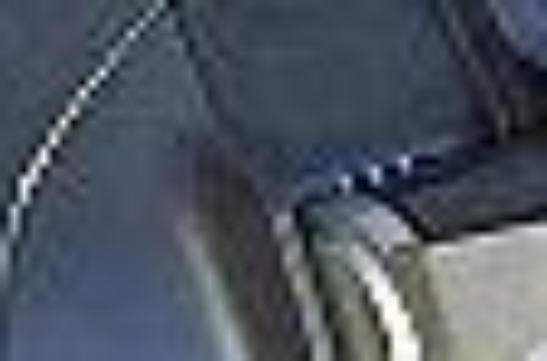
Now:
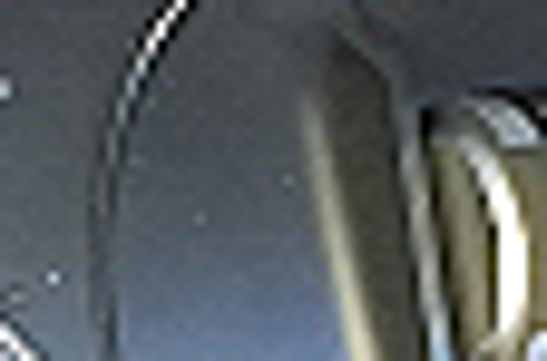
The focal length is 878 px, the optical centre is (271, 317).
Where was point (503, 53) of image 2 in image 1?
[369, 150]
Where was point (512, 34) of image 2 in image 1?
[373, 128]
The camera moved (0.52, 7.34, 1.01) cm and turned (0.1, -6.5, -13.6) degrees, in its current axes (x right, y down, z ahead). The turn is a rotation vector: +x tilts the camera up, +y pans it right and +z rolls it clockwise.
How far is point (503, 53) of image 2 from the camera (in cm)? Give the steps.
Match in image 1: (369, 150)
Lens distortion: small
Without the rotation = (369, 150) rotated by (-0.1, 6.5, 13.6) degrees = (508, 188)
Disparity in y = 188 - 53 = 135 px
Pixels from centre = 188 - 317 = -129 px
Depth = (focal length * move down - pixels from centre * move ahead) / disparity = (878 * 7.34 - (-129) * 1.01) / 135 = (6444.52 - (-130.29)) / 135 = 6574.81 / 135 = 48.7 cm
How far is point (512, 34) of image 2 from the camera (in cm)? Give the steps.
Match in image 1: (373, 128)
Lens distortion: small
Without the rotation = (373, 128) rotated by (-0.1, 6.5, 13.6) degrees = (518, 167)
Disparity in y = 167 - 34 = 133 px
Pixels from centre = 167 - 317 = -150 px
Depth = (focal length * move down - pixels from centre * move ahead) / disparity = (878 * 7.34 - (-150) * 1.01) / 133 = (6444.52 - (-151.5)) / 133 = 6596.02 / 133 = 49.6 cm
